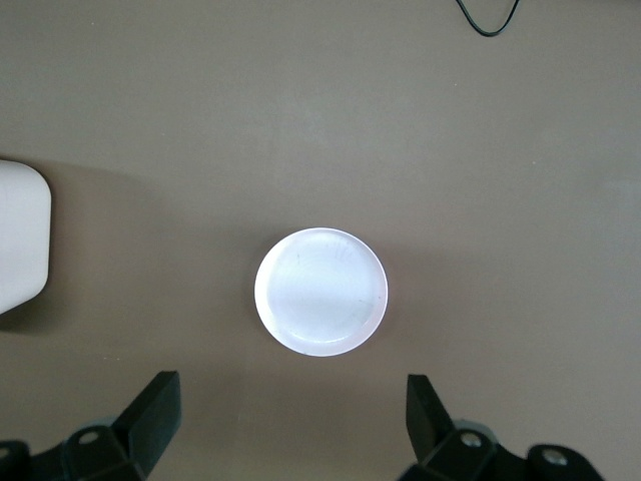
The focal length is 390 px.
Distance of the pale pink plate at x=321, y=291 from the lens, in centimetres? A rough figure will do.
55 centimetres.
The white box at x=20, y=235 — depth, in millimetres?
473 millimetres.
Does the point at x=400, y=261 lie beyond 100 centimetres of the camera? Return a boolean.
False
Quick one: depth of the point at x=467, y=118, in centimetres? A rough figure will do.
52 centimetres.
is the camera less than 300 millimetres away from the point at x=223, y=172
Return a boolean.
False
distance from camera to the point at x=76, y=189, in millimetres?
542 millimetres.
